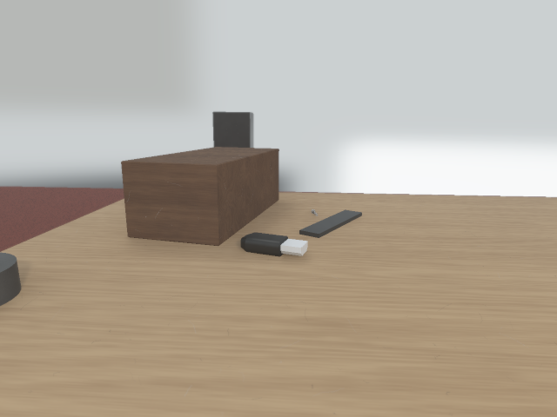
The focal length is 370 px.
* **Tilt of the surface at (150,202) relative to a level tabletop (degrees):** 90
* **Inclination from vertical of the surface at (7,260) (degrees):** 90
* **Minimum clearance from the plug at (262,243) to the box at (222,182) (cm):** 2.2
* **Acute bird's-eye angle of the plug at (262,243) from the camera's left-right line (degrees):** 21
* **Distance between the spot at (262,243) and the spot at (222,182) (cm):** 6.3
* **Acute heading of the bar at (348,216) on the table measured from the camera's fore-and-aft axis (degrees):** 34
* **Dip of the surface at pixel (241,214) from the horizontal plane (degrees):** 90
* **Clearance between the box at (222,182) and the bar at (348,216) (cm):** 5.8
